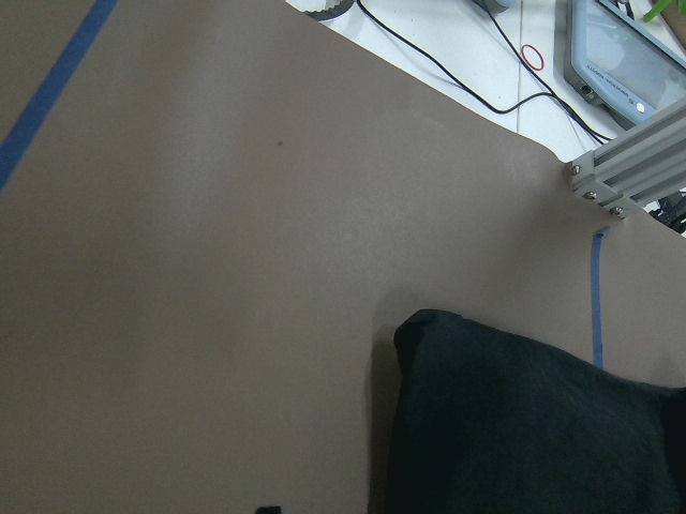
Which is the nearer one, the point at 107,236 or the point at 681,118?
the point at 107,236

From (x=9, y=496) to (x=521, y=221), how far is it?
355 millimetres

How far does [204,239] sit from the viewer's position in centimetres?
26.6

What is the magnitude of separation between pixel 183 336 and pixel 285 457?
7.8 cm

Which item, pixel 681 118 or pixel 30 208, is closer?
pixel 30 208

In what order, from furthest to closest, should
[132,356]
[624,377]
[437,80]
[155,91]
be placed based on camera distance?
[437,80] > [624,377] > [155,91] > [132,356]

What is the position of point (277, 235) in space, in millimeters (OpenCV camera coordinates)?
(-38, -14, 287)

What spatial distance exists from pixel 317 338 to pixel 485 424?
0.378 ft

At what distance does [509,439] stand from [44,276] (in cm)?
26.9

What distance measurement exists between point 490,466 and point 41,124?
303 millimetres

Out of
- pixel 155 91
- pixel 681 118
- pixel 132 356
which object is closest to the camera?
pixel 132 356

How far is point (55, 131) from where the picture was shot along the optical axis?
249 millimetres

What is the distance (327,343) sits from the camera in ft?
0.915

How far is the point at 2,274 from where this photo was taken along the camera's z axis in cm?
21.8

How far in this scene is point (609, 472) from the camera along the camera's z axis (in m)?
0.329

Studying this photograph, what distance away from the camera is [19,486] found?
0.196m

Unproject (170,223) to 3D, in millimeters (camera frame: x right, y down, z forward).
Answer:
(-90, -19, 260)

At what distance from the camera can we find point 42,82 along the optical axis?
25.4 cm

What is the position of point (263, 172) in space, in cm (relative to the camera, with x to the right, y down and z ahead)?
(-4.8, -5.2, 29.7)

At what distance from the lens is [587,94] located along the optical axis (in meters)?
0.696

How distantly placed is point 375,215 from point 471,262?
79 mm

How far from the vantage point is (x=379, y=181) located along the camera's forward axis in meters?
0.337

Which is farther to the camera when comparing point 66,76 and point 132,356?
point 66,76
